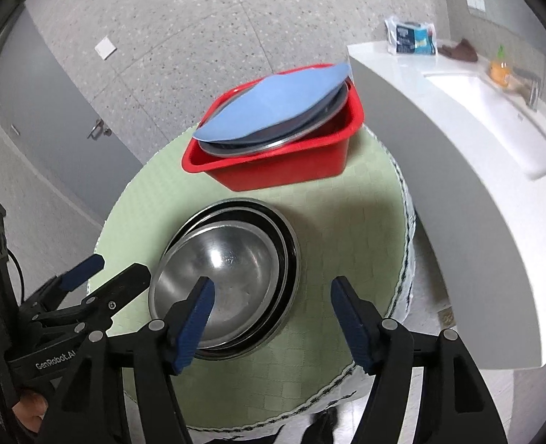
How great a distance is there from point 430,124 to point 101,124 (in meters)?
1.42

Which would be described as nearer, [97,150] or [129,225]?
[129,225]

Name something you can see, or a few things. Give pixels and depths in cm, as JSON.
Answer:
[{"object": "round green table", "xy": [348, 220], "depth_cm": 22.8}, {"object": "red tub", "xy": [286, 165], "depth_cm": 24.2}, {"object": "white counter", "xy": [456, 165], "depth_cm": 33.5}, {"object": "blue plate", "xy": [276, 103], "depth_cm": 30.4}]

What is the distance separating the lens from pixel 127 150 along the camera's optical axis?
3.467ft

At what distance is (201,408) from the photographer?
164mm

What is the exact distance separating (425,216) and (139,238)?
732 mm

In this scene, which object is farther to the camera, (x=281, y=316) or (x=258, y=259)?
(x=258, y=259)

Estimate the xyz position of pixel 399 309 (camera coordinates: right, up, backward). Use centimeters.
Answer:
(11.6, -8.0, -17.0)

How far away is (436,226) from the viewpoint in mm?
506

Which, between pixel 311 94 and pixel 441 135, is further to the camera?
pixel 441 135

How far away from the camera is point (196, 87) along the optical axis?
0.79 meters

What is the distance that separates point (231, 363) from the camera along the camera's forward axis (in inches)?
7.33

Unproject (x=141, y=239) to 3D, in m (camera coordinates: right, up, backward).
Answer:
(-0.227, -0.030, -0.340)

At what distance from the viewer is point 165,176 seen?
0.42 meters

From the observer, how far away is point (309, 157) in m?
0.23

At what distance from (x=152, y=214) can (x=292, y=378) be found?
13.60 inches

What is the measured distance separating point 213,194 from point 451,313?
113.4 cm

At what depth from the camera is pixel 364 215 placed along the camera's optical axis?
223 millimetres
